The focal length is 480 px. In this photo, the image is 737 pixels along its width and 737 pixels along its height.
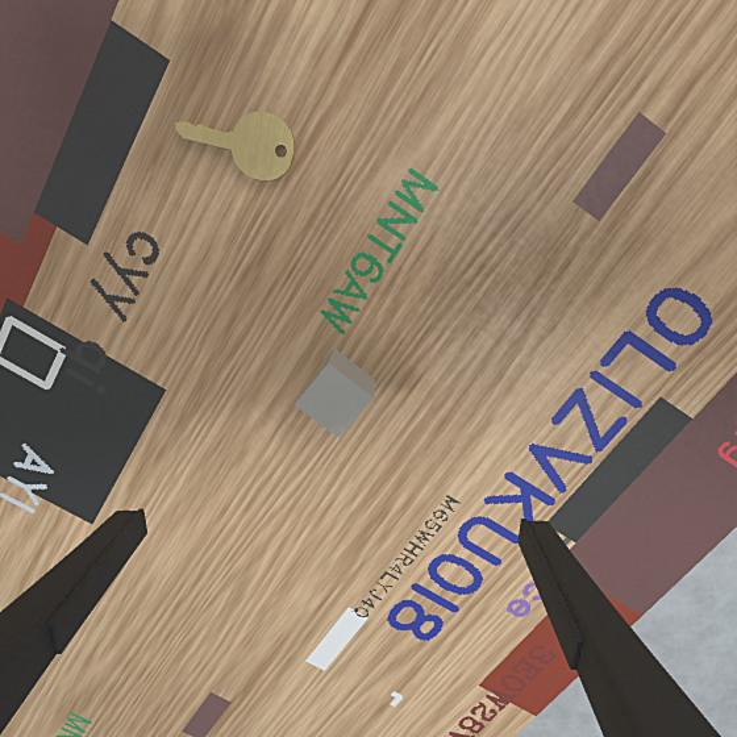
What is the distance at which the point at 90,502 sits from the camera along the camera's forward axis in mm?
207

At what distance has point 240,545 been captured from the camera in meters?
0.21

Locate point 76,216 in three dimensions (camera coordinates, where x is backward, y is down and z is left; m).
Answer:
(-0.172, -0.055, 0.105)

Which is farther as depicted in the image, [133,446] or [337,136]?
[133,446]

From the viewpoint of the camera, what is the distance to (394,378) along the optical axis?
0.19 metres

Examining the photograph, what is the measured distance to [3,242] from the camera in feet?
0.57

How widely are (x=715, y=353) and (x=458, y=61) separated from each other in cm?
14.1

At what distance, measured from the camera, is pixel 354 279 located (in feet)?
0.57

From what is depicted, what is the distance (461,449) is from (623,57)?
146 mm

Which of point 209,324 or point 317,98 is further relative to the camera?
point 209,324

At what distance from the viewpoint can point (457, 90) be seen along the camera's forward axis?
0.512 feet

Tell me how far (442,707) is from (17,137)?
0.996ft

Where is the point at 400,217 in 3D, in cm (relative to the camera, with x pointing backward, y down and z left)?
(-16.8, -5.3, -1.1)

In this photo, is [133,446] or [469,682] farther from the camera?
[469,682]

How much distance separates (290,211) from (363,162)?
0.03 meters

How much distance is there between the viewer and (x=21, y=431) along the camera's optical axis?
19.8 centimetres

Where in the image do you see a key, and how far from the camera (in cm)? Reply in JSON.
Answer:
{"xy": [250, 144], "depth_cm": 15.9}

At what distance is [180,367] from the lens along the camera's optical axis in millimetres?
188

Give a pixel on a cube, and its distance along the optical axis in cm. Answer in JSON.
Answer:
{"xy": [336, 392], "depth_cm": 16.7}
